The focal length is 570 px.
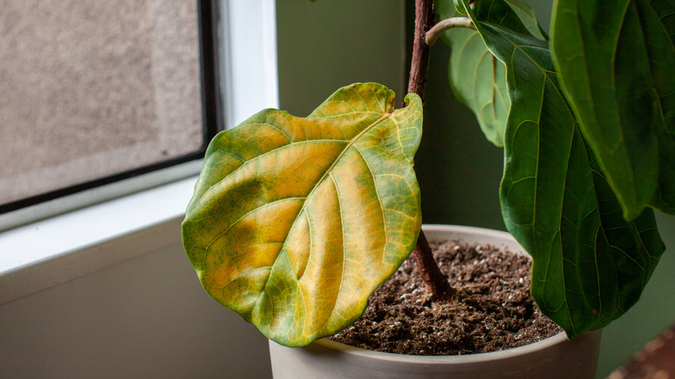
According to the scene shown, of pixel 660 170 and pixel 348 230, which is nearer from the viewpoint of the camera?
pixel 660 170

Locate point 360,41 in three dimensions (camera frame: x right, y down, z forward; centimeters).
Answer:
(5, -30, 114)

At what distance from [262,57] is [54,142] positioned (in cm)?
39

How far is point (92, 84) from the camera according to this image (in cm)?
103

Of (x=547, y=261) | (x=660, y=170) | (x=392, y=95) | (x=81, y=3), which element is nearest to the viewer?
(x=660, y=170)

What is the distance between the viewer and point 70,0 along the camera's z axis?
0.96 m

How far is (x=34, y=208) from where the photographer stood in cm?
90

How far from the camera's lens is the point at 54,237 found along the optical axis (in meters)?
0.83

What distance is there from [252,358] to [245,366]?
0.02 metres

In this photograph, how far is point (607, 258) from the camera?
0.57m

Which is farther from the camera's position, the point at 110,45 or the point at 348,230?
the point at 110,45

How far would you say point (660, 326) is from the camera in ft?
3.25

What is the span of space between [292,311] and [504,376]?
215mm

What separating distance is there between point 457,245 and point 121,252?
1.66 ft

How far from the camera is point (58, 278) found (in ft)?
2.52

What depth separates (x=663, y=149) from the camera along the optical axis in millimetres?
418

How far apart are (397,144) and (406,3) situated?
76 centimetres

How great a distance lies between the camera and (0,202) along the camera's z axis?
0.89 meters

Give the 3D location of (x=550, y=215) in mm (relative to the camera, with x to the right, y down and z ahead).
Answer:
(188, 22, 505)

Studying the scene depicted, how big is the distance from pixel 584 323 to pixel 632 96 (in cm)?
25

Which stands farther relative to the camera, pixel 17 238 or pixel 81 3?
pixel 81 3

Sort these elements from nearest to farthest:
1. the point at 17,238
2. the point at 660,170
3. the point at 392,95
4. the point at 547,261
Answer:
1. the point at 660,170
2. the point at 547,261
3. the point at 392,95
4. the point at 17,238

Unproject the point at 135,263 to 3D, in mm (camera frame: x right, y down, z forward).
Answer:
(-303, 111, 861)
